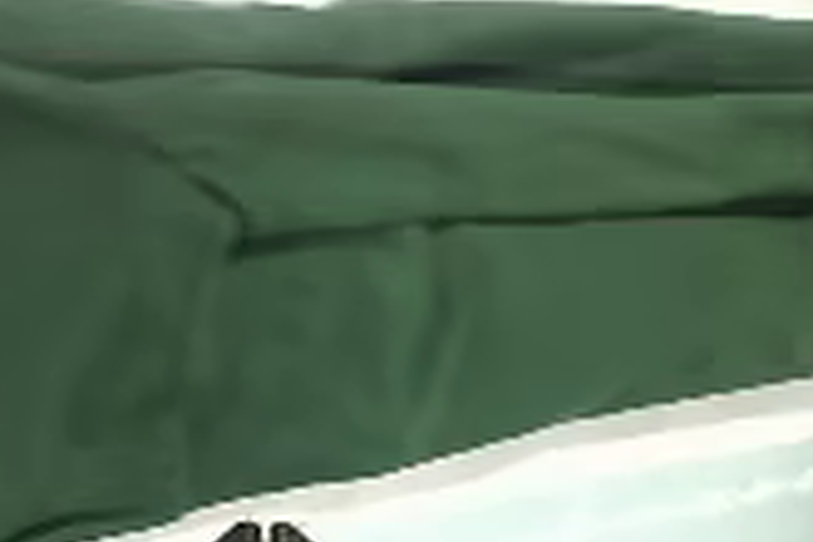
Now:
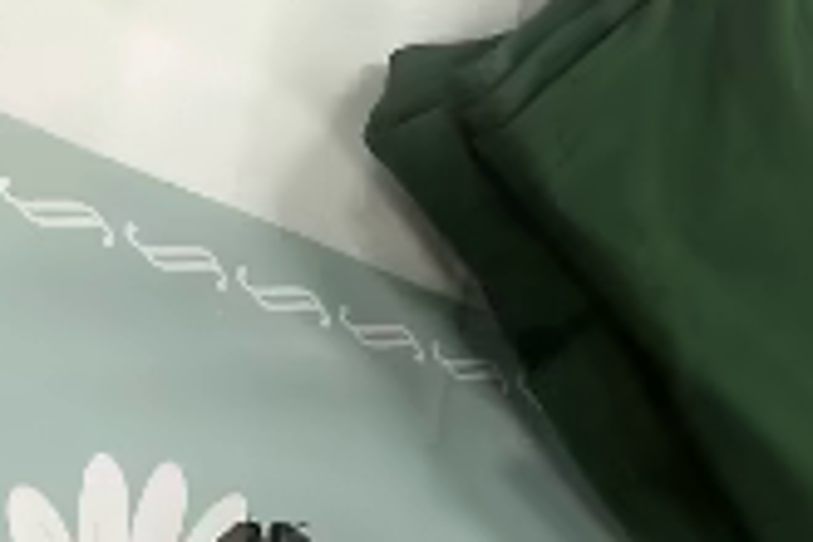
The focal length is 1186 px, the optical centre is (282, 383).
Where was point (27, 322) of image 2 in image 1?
out of view
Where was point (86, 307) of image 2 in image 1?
out of view
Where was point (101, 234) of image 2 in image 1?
out of view
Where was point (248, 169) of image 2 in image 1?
out of view
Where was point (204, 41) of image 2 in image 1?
out of view
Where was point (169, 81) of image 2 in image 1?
out of view
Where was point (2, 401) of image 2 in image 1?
out of view
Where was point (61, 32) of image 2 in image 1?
out of view
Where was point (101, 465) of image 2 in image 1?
out of view
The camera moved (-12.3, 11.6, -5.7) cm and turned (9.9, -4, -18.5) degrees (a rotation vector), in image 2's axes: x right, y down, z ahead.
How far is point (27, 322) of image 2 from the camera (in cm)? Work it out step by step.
Match in image 1: out of view, so can't triangulate
Depth ≈ 29.1 cm
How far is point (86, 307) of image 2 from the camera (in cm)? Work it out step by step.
Match in image 1: out of view, so can't triangulate
Depth ≈ 30.0 cm
